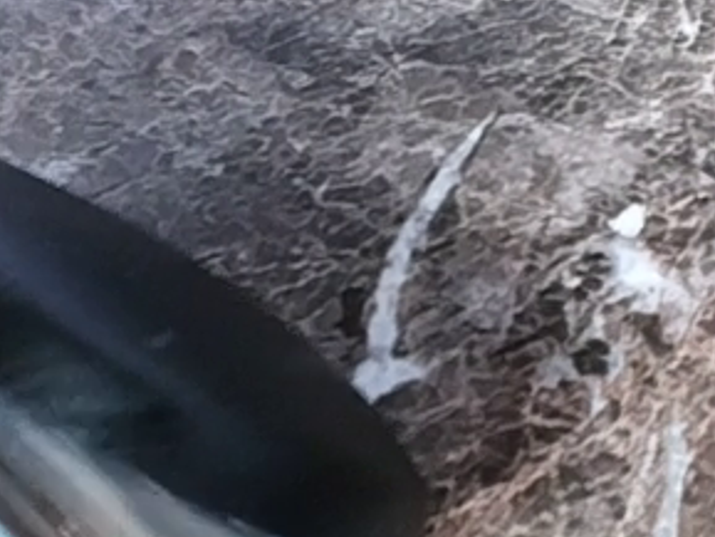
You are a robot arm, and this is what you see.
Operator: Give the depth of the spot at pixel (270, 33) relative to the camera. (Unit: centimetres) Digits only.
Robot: 17.0
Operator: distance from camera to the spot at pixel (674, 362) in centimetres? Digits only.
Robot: 11.7
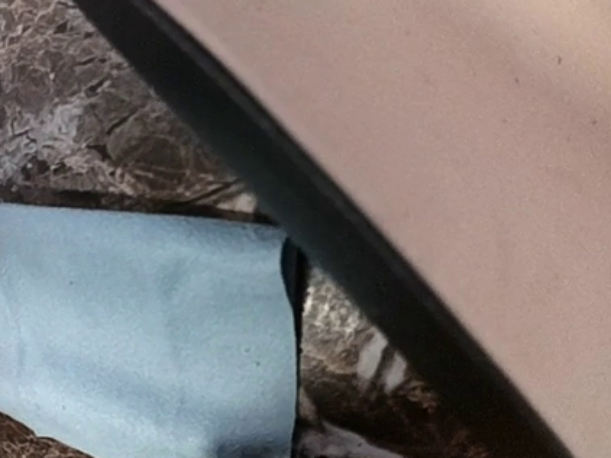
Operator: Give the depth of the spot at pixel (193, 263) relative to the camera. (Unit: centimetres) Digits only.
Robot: 9.4
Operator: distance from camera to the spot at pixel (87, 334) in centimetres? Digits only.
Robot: 11.1
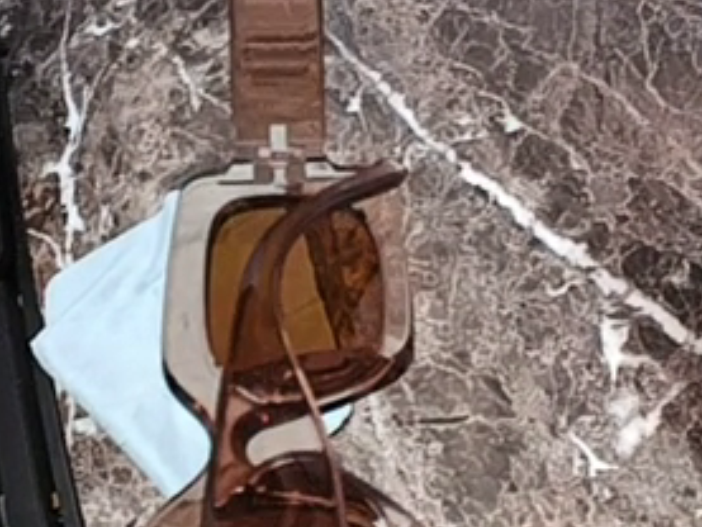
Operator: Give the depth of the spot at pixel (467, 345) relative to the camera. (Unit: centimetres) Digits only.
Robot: 28.2
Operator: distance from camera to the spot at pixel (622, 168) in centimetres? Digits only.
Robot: 28.5
